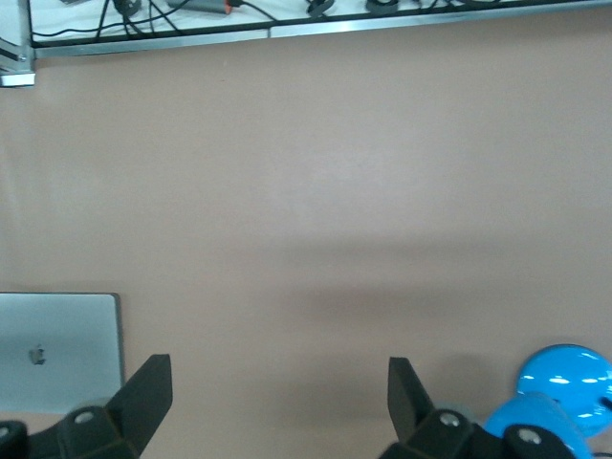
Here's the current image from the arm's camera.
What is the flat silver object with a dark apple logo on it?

It is an Apple laptop.

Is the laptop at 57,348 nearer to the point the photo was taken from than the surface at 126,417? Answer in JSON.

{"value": false}

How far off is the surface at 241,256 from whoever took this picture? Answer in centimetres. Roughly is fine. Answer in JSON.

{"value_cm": 59}

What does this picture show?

A mostly bare beige surface is seen from above, with a silver laptop at the left, shiny blue objects at the lower right, black gripper fingers at the bottom and a metal frame with cables along the top.

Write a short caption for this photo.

A robot gripper's view over a nearly empty beige surface.

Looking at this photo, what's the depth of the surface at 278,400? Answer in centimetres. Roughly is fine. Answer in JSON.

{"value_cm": 60}

